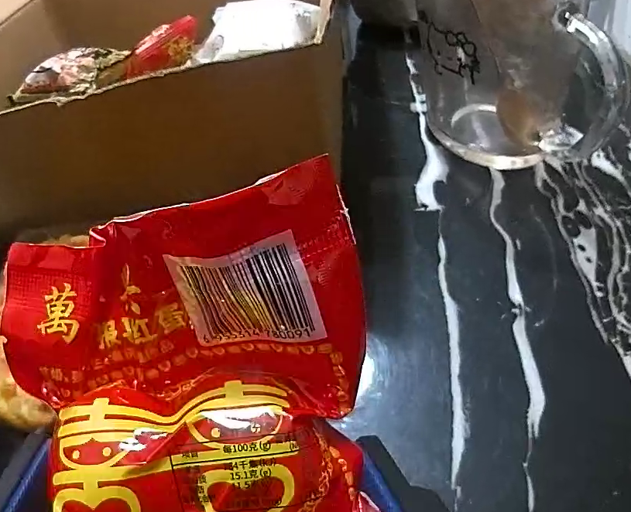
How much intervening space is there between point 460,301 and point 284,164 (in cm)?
8.4

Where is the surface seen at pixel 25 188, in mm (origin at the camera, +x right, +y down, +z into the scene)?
(-125, -33, 181)

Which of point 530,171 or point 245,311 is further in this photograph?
point 530,171

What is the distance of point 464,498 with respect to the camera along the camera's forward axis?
0.129 m

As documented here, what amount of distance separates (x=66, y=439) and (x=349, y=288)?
0.066 m

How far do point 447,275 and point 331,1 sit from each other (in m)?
0.111

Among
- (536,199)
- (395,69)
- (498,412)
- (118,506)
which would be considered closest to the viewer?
(118,506)

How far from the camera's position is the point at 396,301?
181 mm

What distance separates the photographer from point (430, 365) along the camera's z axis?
0.532ft

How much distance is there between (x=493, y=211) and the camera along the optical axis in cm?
21.0

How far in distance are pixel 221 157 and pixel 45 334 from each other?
3.77 inches

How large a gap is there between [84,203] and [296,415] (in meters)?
0.148

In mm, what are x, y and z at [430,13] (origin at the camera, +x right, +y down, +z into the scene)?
(55, -106, 187)

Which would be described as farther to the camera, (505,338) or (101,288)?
(505,338)

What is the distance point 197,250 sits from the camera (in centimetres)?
8.9

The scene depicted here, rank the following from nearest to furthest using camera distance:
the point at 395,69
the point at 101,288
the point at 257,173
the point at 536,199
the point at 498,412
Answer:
the point at 101,288 < the point at 498,412 < the point at 257,173 < the point at 536,199 < the point at 395,69

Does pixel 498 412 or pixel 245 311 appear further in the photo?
pixel 498 412

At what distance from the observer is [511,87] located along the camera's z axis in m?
0.192

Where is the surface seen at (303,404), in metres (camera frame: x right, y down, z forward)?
(-0.002, 0.030, 0.093)

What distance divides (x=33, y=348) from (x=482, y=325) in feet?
0.491

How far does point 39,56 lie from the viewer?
31.6 centimetres

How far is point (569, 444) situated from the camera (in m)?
0.137

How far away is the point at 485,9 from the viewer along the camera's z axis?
0.165 metres
